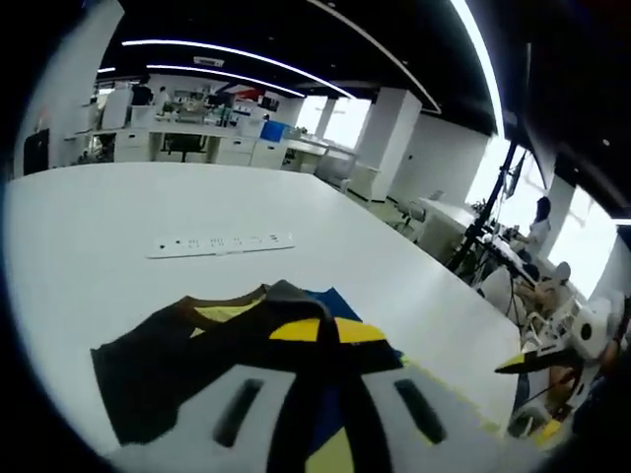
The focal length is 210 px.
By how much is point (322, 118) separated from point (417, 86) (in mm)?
3559

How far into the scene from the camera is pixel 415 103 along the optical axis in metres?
3.744

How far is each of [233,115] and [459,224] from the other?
5.483m

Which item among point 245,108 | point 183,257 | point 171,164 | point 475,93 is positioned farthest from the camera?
point 245,108

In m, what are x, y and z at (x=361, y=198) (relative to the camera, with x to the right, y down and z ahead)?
(0.751, -0.712, 4.226)

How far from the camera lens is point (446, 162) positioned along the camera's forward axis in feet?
13.412

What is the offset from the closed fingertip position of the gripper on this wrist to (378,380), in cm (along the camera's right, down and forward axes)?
(2.0, -0.2, -7.0)

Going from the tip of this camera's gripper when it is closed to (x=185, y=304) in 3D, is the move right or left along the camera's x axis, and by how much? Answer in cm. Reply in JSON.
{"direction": "left", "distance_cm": 17.2}

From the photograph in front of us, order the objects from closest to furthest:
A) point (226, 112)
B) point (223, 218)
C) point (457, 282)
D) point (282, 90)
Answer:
point (223, 218), point (457, 282), point (226, 112), point (282, 90)

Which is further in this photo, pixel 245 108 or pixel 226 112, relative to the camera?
pixel 245 108

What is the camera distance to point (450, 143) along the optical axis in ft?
13.001

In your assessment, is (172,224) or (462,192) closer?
(172,224)

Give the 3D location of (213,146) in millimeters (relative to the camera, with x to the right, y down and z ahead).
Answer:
(-1268, -988, 1987)

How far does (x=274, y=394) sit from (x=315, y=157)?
332.7 centimetres

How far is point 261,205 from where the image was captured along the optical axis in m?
0.563

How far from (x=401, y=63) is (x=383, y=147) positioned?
6.128 feet

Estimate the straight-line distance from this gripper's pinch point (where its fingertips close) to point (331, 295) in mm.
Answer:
194

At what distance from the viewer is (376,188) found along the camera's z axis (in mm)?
4351

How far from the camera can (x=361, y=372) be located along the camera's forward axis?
0.061 m

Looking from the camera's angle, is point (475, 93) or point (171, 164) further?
point (475, 93)

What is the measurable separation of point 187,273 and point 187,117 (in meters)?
3.523

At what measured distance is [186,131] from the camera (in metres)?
1.589

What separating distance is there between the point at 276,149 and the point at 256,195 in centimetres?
186.7

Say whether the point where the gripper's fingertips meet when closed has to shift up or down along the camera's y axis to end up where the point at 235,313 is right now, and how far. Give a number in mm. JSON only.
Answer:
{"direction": "down", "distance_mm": 52}

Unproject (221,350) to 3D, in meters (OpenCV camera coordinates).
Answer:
(-0.112, 0.127, 0.180)

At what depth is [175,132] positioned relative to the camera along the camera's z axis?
1.483 meters

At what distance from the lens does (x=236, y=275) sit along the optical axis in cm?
30.4
